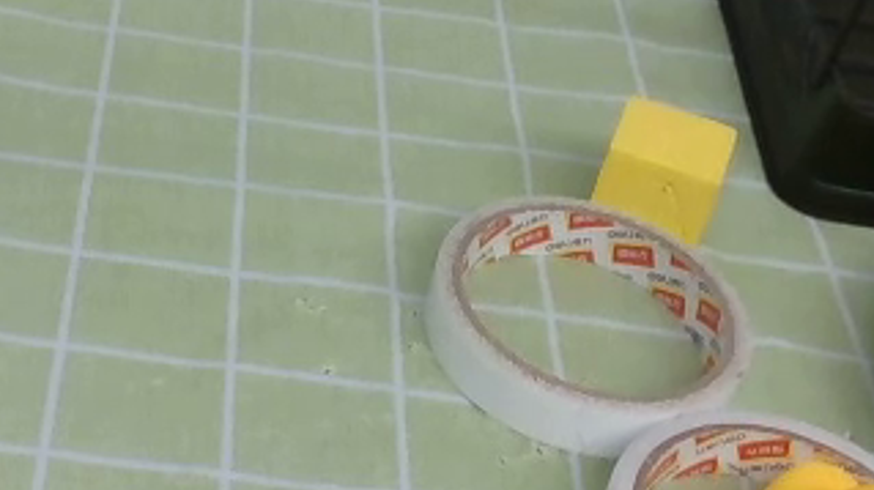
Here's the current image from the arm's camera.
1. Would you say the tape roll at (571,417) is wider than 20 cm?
no
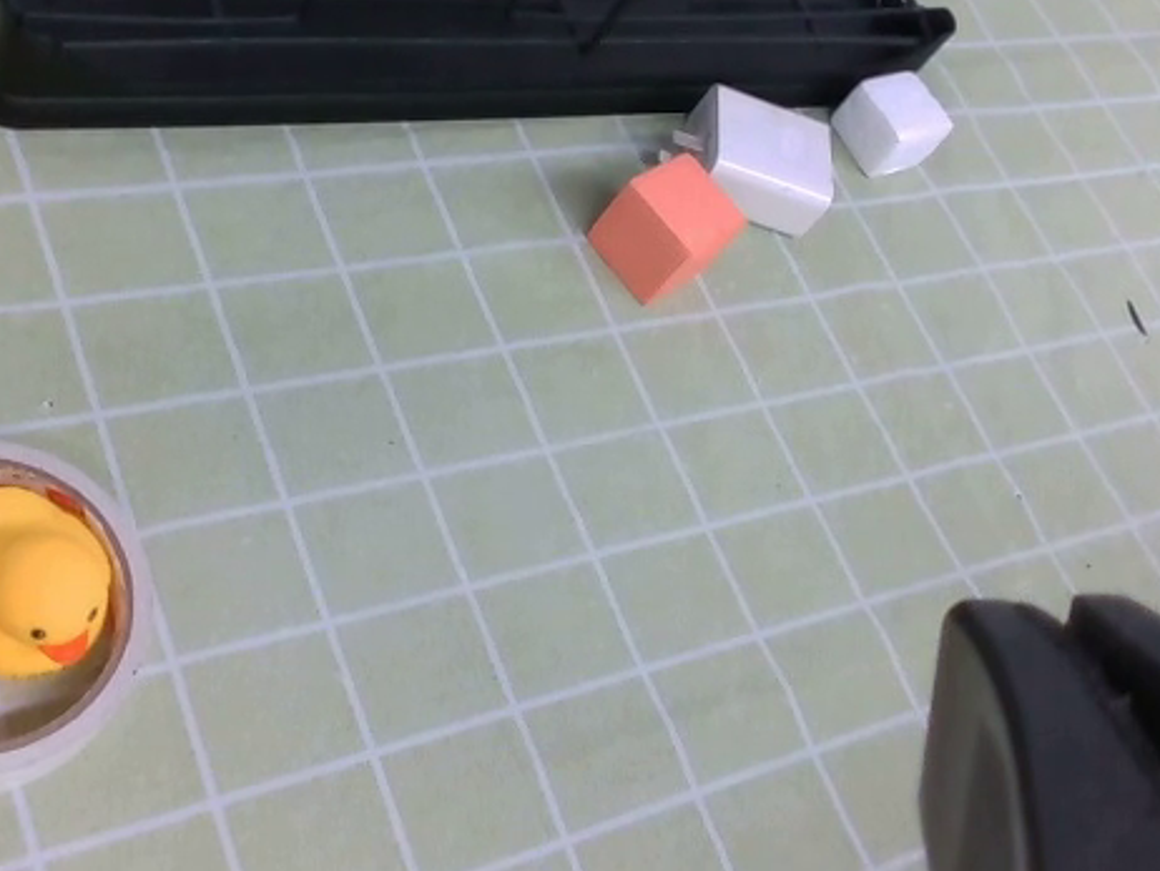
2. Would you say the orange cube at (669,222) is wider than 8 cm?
no
